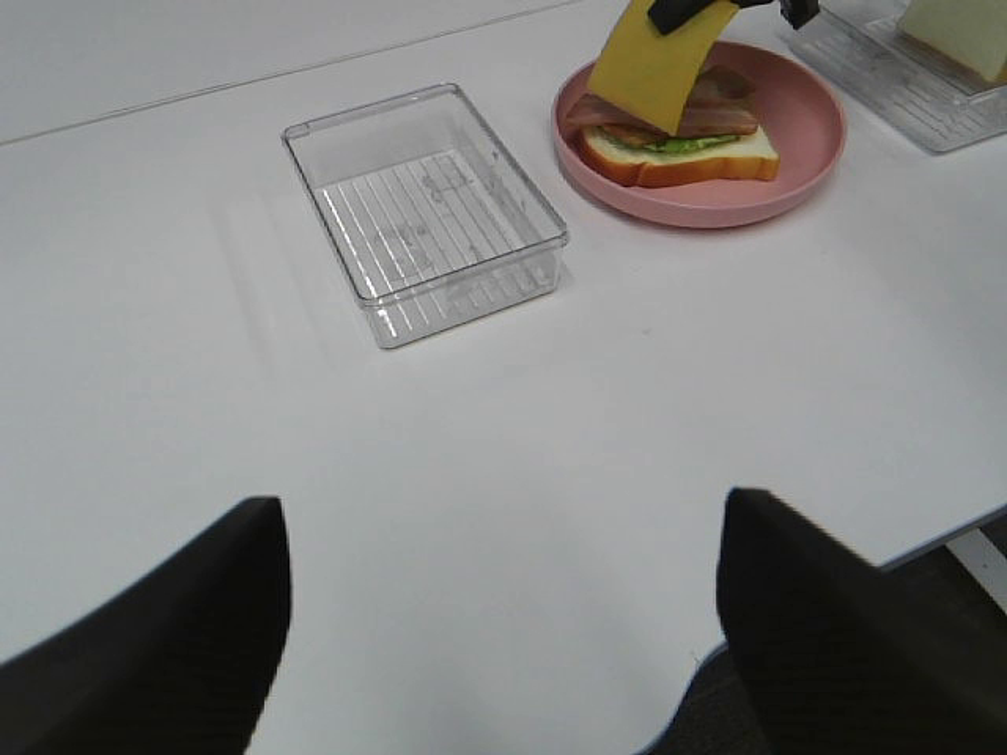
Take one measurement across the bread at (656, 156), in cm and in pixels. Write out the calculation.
Actual size ≈ 13.5 cm
Opposite edges: (582, 156), (777, 158)
Size in pixels = sqrt((777 - 582)^2 + (158 - 156)^2) = 195 px
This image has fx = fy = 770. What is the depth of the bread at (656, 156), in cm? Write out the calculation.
Distance = focal length * actual size / size in pixels = 770 * 13.5 / 195 = 53.3 cm
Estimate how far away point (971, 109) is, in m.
0.55
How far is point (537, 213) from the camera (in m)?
0.50
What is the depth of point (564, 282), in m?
0.51
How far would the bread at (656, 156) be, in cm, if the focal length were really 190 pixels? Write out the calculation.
Distance = focal length * actual size / size in pixels = 190 * 13.5 / 195 = 13.2 cm
